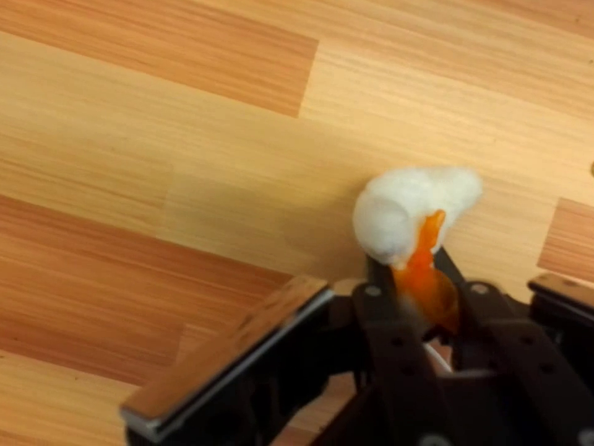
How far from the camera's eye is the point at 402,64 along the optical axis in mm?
181

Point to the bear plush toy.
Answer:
(406,202)

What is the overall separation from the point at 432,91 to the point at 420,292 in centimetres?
8.9

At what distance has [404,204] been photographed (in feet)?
0.506

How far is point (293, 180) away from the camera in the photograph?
0.619 ft

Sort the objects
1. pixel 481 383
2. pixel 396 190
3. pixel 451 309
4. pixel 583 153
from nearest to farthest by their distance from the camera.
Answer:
pixel 481 383 → pixel 451 309 → pixel 396 190 → pixel 583 153

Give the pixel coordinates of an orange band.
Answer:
(422, 268)

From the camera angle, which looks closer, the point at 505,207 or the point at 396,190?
the point at 396,190

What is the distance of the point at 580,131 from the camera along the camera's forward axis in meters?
0.178

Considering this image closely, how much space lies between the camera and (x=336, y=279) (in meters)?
0.191

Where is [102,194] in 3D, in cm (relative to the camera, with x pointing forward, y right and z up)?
(19.4, -7.9, 1.2)

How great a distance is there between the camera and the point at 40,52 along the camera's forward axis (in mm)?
190

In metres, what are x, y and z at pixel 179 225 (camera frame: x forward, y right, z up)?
(0.194, -0.049, -0.001)

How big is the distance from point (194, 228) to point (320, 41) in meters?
0.092

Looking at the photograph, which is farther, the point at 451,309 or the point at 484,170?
the point at 484,170

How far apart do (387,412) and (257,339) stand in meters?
0.039

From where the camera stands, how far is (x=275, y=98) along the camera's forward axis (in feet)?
0.610

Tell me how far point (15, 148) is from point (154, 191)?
0.058 metres

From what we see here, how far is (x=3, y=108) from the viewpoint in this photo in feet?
0.633
